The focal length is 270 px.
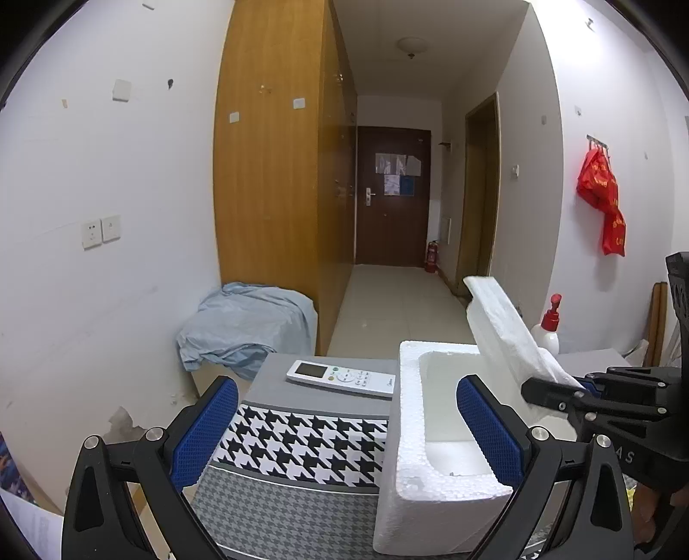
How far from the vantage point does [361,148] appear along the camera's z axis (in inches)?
129.81

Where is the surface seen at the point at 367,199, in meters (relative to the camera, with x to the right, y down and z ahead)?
(0.303, -1.425, 3.575)

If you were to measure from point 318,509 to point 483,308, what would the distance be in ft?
0.887

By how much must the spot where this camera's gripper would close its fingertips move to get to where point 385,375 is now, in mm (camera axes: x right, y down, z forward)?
(67, 96, 312)

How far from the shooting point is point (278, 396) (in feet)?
1.335

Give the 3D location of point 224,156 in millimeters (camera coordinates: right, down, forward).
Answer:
(-655, -767, 1159)

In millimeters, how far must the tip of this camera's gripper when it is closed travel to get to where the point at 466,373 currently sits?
180

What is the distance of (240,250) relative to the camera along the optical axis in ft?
4.470

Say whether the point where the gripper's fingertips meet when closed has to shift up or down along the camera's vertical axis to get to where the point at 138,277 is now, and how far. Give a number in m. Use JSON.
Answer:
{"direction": "up", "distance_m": 0.123}

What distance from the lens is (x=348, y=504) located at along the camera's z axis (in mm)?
237

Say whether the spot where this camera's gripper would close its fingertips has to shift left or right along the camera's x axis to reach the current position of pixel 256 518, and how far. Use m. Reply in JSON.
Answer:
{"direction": "left", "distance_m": 0.101}

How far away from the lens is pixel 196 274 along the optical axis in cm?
118.9

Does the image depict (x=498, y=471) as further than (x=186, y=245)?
No

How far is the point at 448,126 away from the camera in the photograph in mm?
2764

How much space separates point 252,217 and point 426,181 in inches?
115.50

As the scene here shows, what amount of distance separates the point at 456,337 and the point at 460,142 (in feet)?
7.003

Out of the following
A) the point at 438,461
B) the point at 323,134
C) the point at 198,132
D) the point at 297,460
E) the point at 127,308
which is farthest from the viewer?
the point at 323,134

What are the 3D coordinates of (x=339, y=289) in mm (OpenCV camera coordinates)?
(-65, -90, 2304)

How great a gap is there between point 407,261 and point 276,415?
3.704 meters

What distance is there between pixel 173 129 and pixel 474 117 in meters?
2.536

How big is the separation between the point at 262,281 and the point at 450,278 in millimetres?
2321

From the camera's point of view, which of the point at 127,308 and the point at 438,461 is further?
the point at 127,308

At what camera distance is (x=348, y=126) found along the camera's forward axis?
2345mm

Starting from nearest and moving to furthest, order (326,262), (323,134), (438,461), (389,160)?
(438,461) < (323,134) < (326,262) < (389,160)

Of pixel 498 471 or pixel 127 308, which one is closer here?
pixel 498 471

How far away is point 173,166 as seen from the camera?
0.879m

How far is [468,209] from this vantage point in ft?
8.032
